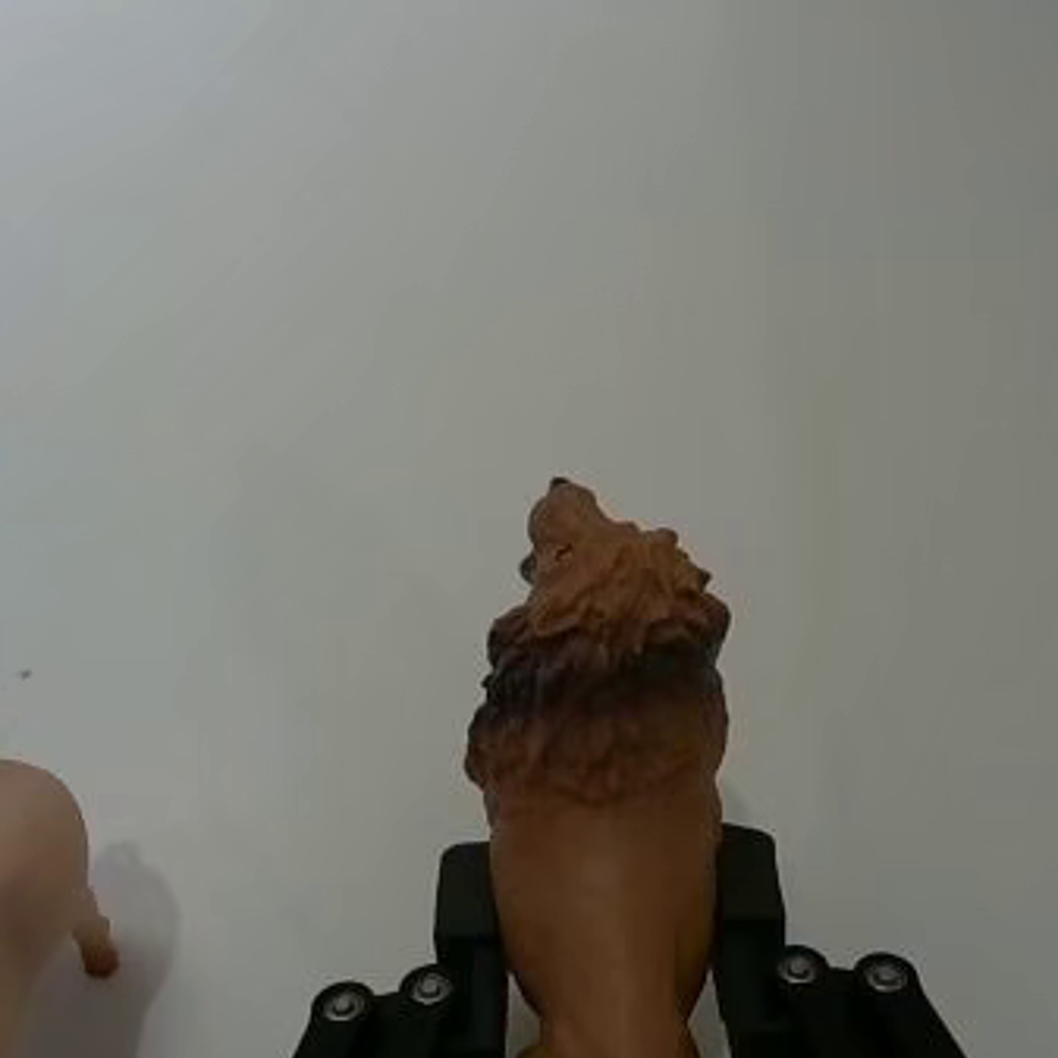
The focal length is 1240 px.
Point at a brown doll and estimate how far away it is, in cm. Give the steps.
Pixel: (598, 733)
Edge pixels: (488, 806), (720, 819)
Size in the image = sqrt((720 - 488)^2 + (819 - 806)^2) = 232 px
Real size ≈ 3.0 cm
Distance from the camera = focal length * real size / size in the image = 1240 * 3.0 / 232 = 16.0 cm
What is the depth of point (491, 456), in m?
0.255
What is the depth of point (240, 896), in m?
0.196
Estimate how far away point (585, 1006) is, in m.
0.145
